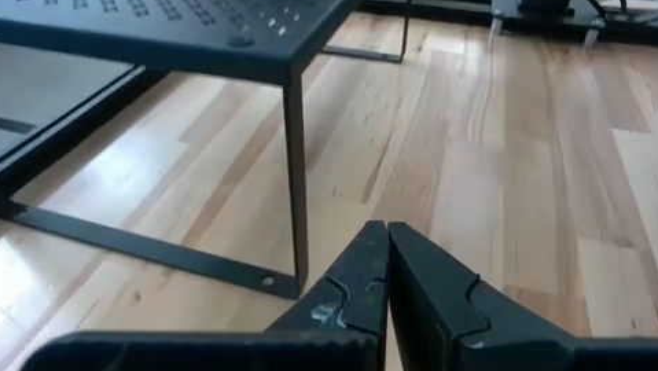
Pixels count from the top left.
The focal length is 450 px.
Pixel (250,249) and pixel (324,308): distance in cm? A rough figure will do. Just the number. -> 21
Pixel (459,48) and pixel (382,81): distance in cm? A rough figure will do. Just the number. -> 13
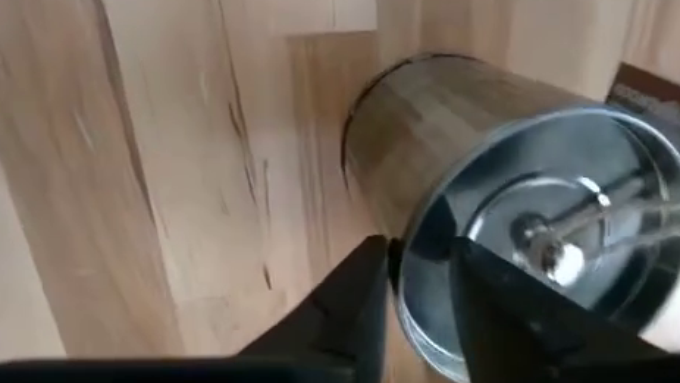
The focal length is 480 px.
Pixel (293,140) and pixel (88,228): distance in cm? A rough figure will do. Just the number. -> 8
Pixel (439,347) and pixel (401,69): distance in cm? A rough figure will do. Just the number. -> 9
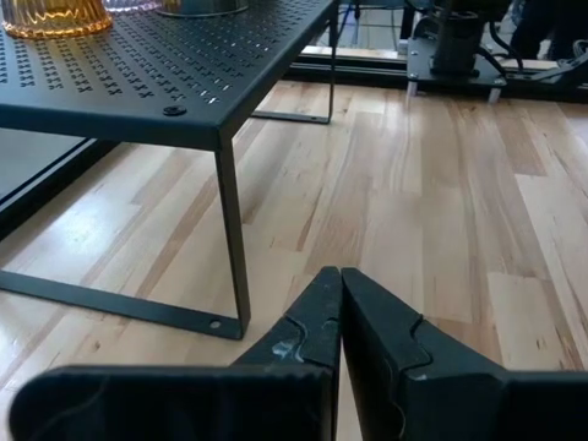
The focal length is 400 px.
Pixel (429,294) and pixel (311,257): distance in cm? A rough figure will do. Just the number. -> 9
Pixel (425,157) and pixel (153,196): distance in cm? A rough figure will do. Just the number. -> 28
